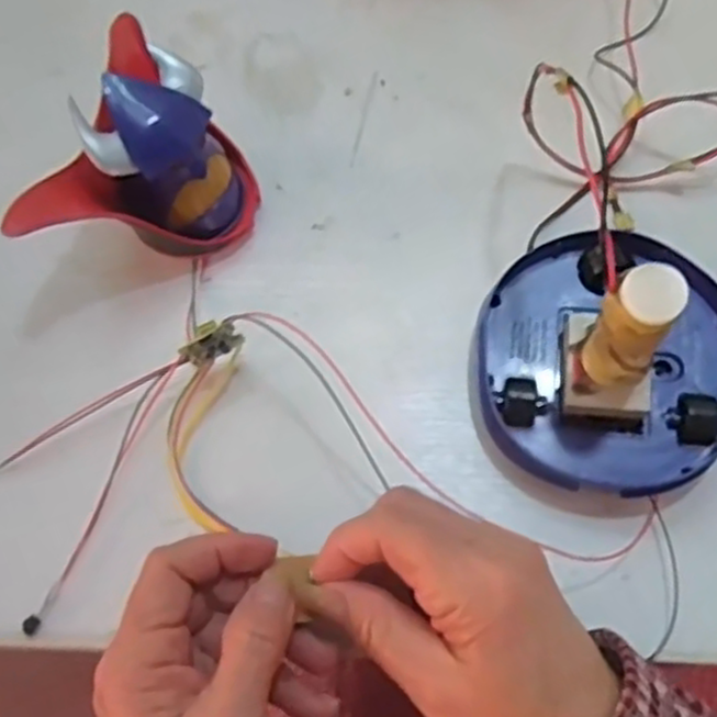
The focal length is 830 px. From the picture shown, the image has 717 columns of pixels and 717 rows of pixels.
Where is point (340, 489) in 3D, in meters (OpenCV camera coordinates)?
(-0.007, 0.055, 0.352)

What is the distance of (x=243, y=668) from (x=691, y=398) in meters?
0.205

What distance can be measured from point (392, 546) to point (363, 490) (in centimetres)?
7.2

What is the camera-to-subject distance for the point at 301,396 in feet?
1.196

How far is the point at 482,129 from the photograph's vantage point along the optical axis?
0.423 metres

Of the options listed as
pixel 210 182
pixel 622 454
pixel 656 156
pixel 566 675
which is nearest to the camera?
pixel 566 675

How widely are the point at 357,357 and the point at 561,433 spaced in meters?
0.096

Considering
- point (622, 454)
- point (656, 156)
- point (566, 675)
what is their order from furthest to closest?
point (656, 156)
point (622, 454)
point (566, 675)

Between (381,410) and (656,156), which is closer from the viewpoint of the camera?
(381,410)

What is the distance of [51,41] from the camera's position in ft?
1.446

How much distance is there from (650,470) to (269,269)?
0.621 ft

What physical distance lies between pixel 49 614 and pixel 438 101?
303 mm

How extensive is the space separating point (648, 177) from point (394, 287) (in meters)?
0.134

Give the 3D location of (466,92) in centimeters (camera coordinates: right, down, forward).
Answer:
(5.5, -13.7, 43.2)

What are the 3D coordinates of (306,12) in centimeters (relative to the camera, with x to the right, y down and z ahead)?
(-2.8, -18.6, 45.1)

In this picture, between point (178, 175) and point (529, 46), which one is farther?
point (529, 46)

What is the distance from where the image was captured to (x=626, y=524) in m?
0.341

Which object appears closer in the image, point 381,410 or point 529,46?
point 381,410

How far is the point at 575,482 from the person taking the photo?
33.1 centimetres

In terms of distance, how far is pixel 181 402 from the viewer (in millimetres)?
360

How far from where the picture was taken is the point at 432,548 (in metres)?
0.275

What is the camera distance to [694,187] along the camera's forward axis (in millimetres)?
405

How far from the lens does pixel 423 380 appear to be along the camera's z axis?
372 mm
